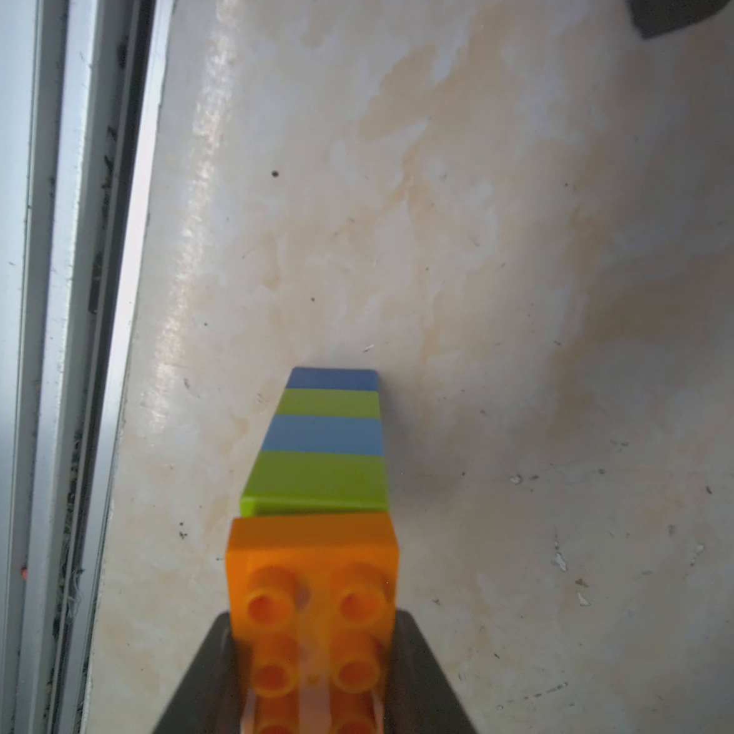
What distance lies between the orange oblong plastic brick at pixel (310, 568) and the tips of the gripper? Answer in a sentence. The orange oblong plastic brick at pixel (310, 568) is located 31 mm from the end effector's fingertips.
